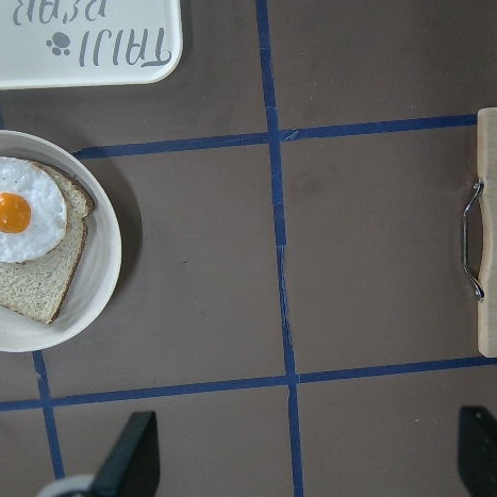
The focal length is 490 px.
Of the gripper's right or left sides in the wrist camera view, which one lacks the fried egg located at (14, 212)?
Right
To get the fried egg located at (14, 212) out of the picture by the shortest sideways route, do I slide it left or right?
Left
